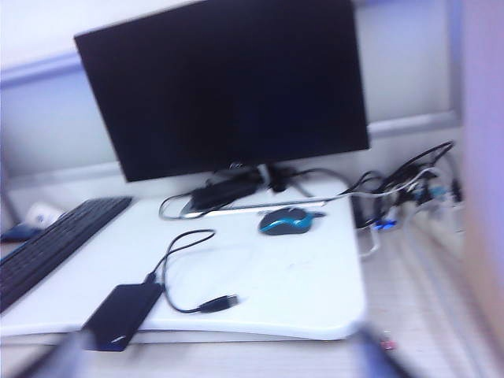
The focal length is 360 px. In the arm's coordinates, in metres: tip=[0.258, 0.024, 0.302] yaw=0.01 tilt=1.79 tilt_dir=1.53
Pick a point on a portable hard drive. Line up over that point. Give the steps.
Portable hard drive: pixel (121, 315)
Spot straight below the gripper: below the image
Gap right in the image: about -0.226 m
Gap up in the image: about 0.324 m
Image right, in the arm's axes = (cos(yaw), sin(yaw)) = (cos(0.01), sin(0.01)) = (1.000, 0.010)
Image up, in the arm's axes = (-sin(yaw), cos(yaw)) = (-0.010, 1.000)
Move = gap right * image right + gap up * image up = -0.226 * (1.000, 0.010) + 0.324 * (-0.010, 1.000) = (-0.229, 0.322) m
Goal = tip + move = (0.258, 0.024) + (-0.229, 0.322) = (0.029, 0.346) m
Length of the move = sqrt((-0.229)^2 + 0.322^2) = 0.395 m
Lined up before the move (within 0.02 m)? 0.395 >= 0.02, so no
